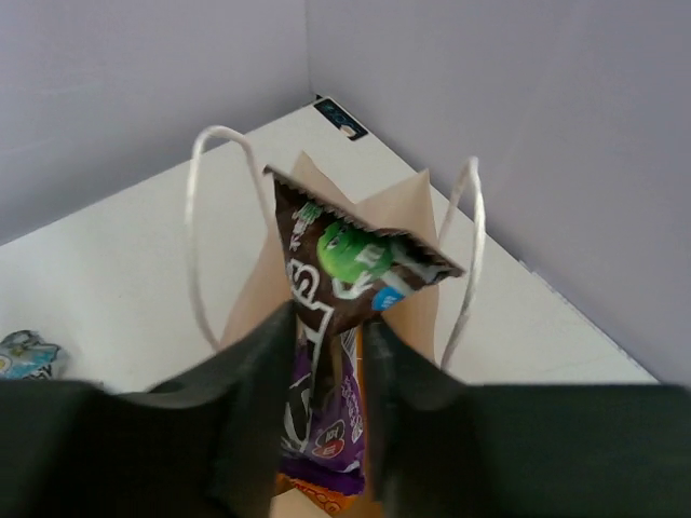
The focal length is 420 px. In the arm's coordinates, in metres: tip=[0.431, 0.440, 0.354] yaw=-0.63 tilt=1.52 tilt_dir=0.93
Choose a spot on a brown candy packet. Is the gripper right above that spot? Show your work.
Brown candy packet: pixel (346, 254)
Spot straight below the gripper: (327, 312)
Error right in the image ~ 0.005 m
Error up in the image ~ 0.000 m
Image right, in the arm's axes = (cos(yaw), sin(yaw)) = (cos(-0.63), sin(-0.63)) = (0.808, -0.589)
Image up, in the arm's axes = (-sin(yaw), cos(yaw)) = (0.589, 0.808)
Move = error right * image right + error up * image up = 0.005 * (0.808, -0.589) + 0.000 * (0.589, 0.808) = (0.004, -0.003) m
Target = tip + move = (0.431, 0.440) + (0.004, -0.003) = (0.435, 0.437) m
Distance to move = sqrt(0.004**2 + (-0.003)**2) = 0.005 m
Lined up (within 0.02 m)? 0.005 < 0.02, so yes
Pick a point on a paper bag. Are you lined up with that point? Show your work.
Paper bag: pixel (416, 200)
Spot straight below the gripper: (327, 312)
Error right in the image ~ 0.053 m
Error up in the image ~ 0.115 m
Image right, in the arm's axes = (cos(yaw), sin(yaw)) = (cos(-0.63), sin(-0.63)) = (0.808, -0.589)
Image up, in the arm's axes = (-sin(yaw), cos(yaw)) = (0.589, 0.808)
Move = error right * image right + error up * image up = 0.053 * (0.808, -0.589) + 0.115 * (0.589, 0.808) = (0.111, 0.062) m
Target = tip + move = (0.431, 0.440) + (0.111, 0.062) = (0.542, 0.502) m
Distance to move = sqrt(0.111**2 + 0.062**2) = 0.127 m
Lined up (within 0.02 m)? 0.127 >= 0.02, so no
